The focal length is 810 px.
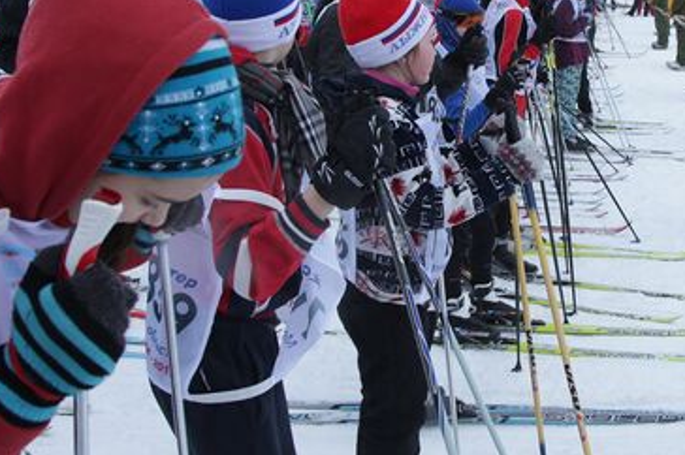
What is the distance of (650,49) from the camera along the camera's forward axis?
19.0 meters

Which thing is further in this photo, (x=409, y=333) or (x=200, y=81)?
(x=409, y=333)

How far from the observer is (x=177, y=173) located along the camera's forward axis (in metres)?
1.31

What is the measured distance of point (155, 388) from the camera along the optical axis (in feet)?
8.06

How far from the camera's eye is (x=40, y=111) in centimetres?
122

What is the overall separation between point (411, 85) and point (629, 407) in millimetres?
2345

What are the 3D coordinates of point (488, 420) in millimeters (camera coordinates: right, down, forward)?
(513, 668, 2861)

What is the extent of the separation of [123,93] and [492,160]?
2.02m

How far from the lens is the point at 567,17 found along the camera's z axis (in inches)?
336

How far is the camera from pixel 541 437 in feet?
10.8

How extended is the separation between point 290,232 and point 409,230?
94 cm

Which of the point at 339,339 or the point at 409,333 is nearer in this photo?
the point at 409,333

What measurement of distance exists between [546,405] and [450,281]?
40.7 inches

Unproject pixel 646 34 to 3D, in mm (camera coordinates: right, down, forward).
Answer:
(8667, -5500, 21845)

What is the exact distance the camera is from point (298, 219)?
2.12 meters

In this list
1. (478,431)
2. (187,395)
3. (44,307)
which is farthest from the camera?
(478,431)

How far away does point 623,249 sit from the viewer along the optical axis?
6596 millimetres

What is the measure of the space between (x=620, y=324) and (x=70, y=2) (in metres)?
4.65

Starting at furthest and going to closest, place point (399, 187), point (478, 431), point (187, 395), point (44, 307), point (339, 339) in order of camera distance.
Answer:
point (339, 339) → point (478, 431) → point (399, 187) → point (187, 395) → point (44, 307)

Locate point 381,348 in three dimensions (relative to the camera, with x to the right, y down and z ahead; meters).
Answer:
(0.16, 0.45, 3.14)

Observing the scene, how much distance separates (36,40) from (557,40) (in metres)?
8.46

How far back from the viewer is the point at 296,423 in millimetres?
4341

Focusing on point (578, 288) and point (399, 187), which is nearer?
point (399, 187)
